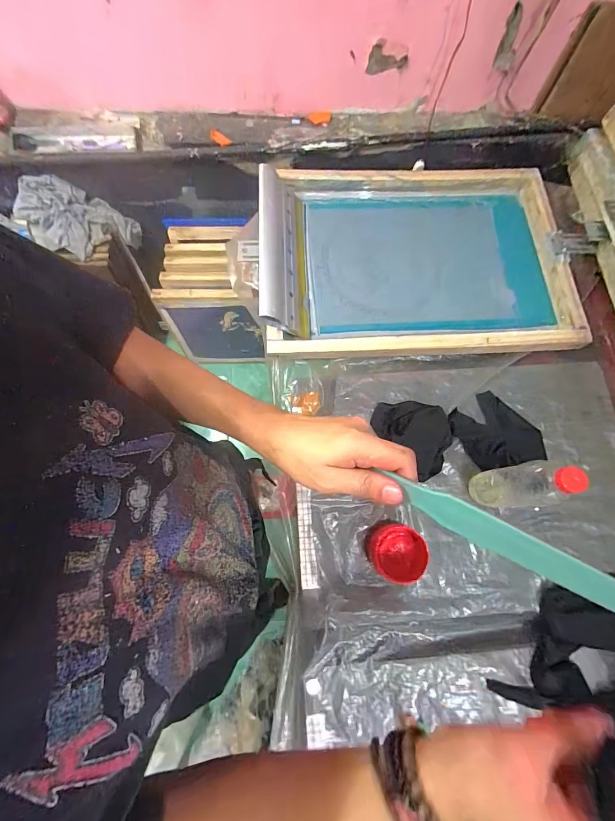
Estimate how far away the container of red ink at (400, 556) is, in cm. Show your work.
Edges: (365, 553), (428, 553)
Real size: about 11.0 cm
Size in the image = 428 - 365 = 63 px
Focal length: about 340 px
Distance = focal length * real size / size in the image = 340 * 11.0 / 63 = 59.4 cm
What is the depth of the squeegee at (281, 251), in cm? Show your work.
Edges: (275, 169), (285, 332)
Real size: about 34.0 cm
Size in the image = sqrt((285 - 275)^2 + (332 - 169)^2) = 163 px
Distance = focal length * real size / size in the image = 340 * 34.0 / 163 = 70.9 cm
